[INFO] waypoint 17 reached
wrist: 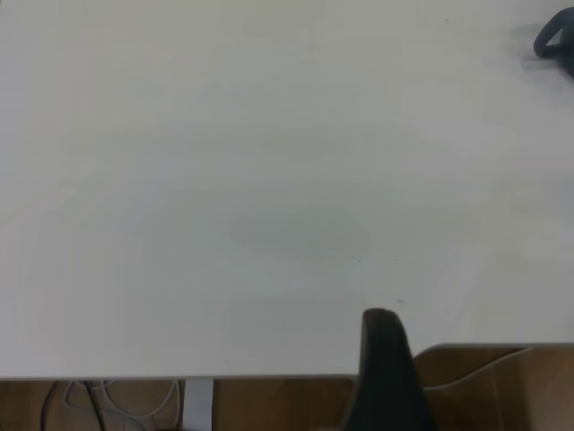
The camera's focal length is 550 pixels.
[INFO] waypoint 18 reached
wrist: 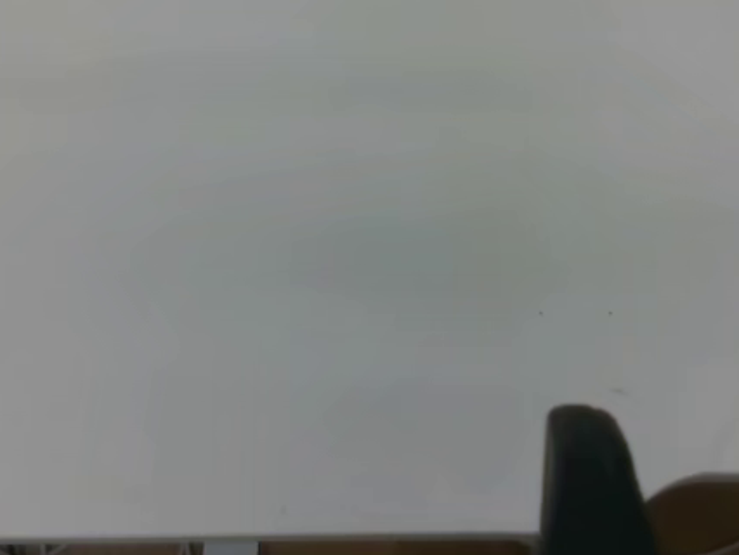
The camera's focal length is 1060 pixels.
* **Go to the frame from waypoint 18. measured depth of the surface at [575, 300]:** 19 inches
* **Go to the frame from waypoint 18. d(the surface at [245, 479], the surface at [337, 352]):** 3 inches
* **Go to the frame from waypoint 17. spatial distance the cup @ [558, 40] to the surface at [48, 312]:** 22 inches
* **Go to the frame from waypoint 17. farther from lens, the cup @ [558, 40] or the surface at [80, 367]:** the cup @ [558, 40]
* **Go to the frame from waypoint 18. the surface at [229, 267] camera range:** 20 inches
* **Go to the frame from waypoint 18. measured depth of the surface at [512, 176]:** 20 inches
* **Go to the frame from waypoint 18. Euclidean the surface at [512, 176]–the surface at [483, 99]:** 2 inches
